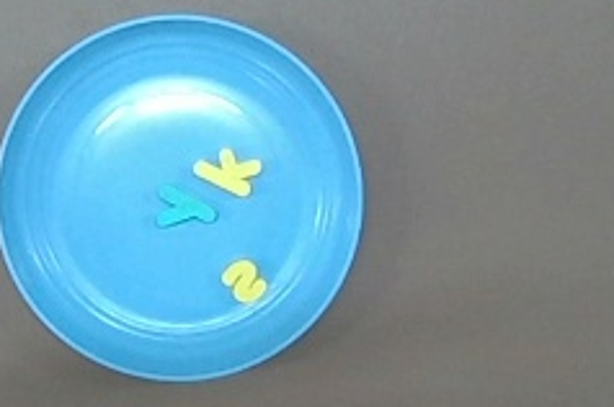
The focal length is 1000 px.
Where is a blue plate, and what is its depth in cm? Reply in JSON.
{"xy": [181, 166], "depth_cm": 55.1}
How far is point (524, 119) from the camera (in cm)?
55.5
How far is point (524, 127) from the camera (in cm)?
55.5
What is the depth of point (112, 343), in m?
0.55
